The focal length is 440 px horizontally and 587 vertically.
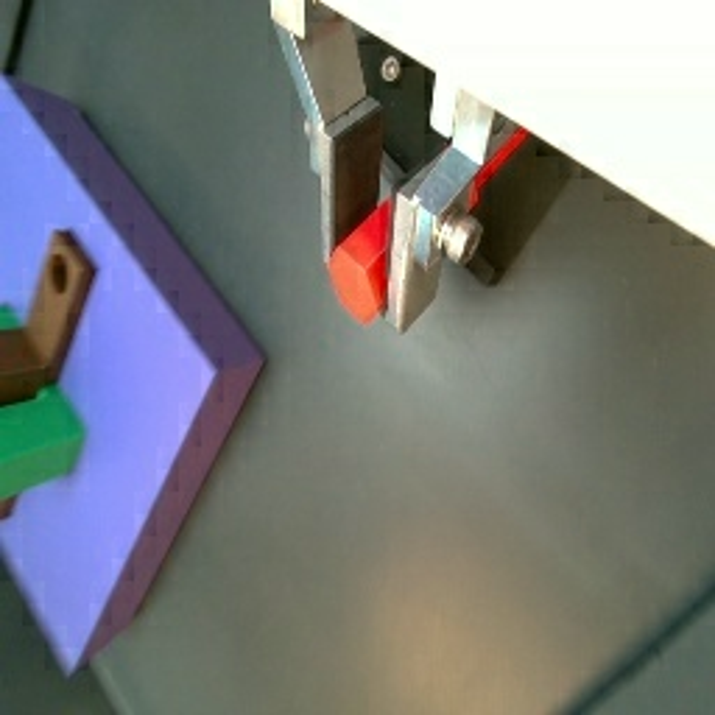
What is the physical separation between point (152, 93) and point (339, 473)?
24.2 cm

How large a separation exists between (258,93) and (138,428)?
0.578ft

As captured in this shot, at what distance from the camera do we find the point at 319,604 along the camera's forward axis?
29.4cm

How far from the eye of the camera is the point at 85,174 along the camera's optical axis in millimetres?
284

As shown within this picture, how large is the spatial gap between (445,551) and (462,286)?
4.57 inches

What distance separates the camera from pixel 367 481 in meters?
0.272

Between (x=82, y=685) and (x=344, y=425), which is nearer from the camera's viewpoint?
(x=344, y=425)

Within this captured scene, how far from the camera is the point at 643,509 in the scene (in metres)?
0.214

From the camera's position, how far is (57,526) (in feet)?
1.030

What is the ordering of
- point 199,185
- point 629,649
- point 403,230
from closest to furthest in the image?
point 403,230 < point 629,649 < point 199,185

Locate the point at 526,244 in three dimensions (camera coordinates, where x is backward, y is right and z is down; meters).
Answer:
(-0.224, 0.091, -0.045)

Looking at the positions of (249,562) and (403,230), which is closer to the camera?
(403,230)

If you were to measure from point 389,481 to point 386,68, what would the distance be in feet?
0.575

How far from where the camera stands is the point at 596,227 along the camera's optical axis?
21.1cm

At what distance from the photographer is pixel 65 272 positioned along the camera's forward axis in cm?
28.5

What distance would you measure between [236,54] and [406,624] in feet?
0.961

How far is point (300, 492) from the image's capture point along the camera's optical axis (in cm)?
29.2

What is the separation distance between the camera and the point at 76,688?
38.4 centimetres

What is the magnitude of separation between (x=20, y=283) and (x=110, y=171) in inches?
3.38

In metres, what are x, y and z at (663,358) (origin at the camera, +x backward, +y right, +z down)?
(-0.205, 0.149, -0.001)

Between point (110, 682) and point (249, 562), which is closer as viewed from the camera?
point (249, 562)

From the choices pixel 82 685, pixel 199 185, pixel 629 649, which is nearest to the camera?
pixel 629 649

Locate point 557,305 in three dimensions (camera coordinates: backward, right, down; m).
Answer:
(-0.221, 0.106, -0.021)
